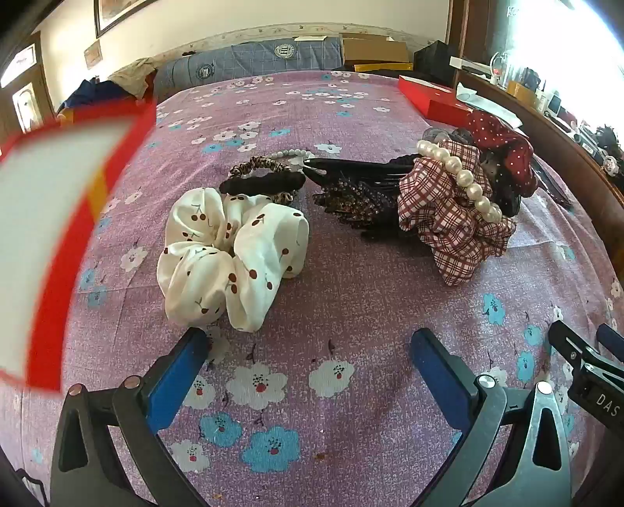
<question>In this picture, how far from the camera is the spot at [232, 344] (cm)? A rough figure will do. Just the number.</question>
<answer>11</answer>
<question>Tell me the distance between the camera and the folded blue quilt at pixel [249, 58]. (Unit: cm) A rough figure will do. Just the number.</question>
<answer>110</answer>
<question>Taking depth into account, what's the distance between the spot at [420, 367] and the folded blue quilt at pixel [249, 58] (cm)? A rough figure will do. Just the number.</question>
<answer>174</answer>
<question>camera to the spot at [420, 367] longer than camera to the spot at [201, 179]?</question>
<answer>No</answer>
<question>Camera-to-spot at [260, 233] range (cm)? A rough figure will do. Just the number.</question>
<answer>10</answer>
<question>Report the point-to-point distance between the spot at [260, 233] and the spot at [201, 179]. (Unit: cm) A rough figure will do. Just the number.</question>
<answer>14</answer>
